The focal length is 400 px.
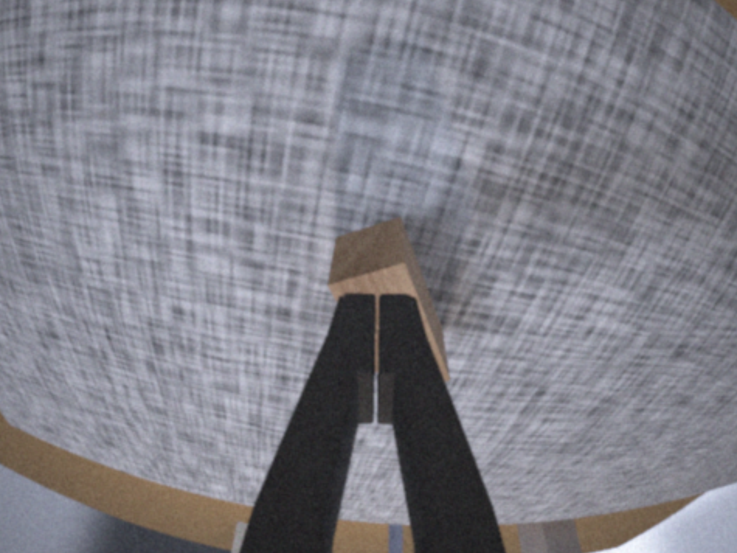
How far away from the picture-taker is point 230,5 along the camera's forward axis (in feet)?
0.432

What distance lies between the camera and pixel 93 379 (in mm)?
288

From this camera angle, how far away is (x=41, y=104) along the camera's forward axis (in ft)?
0.493

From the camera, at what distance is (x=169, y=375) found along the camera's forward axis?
0.273 m

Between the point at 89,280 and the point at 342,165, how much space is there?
0.186 meters

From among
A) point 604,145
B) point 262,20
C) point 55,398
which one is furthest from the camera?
point 55,398

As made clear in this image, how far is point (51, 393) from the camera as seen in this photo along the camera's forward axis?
31.4 centimetres

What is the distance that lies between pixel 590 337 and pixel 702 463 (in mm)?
463

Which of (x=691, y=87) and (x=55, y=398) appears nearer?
(x=691, y=87)

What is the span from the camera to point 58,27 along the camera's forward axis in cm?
12.7

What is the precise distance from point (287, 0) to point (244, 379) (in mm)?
236

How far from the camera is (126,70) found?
0.145 metres

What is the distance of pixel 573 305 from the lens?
0.222 meters

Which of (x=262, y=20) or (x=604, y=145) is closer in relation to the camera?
(x=262, y=20)

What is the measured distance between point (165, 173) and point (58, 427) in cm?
40.8

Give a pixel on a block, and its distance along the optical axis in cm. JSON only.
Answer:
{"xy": [385, 272], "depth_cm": 16.2}

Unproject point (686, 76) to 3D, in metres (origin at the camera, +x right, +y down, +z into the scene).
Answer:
(0.155, -0.097, 0.135)

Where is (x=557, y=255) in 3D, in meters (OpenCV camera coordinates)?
(0.103, -0.011, 0.201)
